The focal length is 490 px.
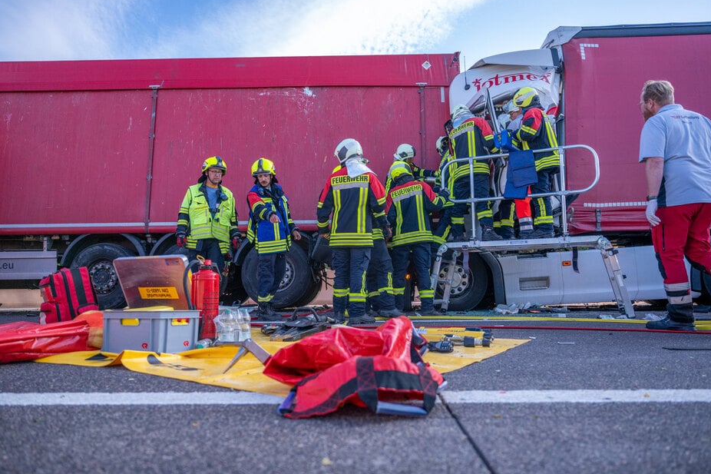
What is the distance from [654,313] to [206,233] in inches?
204

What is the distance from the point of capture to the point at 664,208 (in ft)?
13.8

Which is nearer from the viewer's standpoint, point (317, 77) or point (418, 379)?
point (418, 379)

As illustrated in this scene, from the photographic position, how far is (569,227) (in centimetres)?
581

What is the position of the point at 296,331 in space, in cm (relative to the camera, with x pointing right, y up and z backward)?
(-50, -80, -415)

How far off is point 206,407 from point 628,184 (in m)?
5.57

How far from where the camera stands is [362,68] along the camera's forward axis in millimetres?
6662

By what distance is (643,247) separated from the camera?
593 centimetres

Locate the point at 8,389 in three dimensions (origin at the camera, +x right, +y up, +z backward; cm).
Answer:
(-172, -76, -241)

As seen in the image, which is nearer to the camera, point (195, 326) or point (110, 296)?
point (195, 326)

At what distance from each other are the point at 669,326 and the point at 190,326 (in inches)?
157

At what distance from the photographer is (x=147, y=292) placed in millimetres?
4014

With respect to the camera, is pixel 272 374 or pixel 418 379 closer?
pixel 418 379

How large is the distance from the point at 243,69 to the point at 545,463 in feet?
21.0

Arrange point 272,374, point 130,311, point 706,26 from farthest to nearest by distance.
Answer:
point 706,26
point 130,311
point 272,374

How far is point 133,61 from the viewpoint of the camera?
22.1 ft

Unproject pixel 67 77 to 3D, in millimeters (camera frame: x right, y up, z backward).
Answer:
(-3987, 2208, -6715)

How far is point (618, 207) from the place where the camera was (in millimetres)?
5797

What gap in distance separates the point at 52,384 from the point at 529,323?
13.9 ft

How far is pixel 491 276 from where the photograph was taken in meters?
6.28

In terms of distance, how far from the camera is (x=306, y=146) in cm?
661

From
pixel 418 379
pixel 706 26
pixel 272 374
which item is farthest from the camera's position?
pixel 706 26

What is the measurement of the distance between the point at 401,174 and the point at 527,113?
1.58m
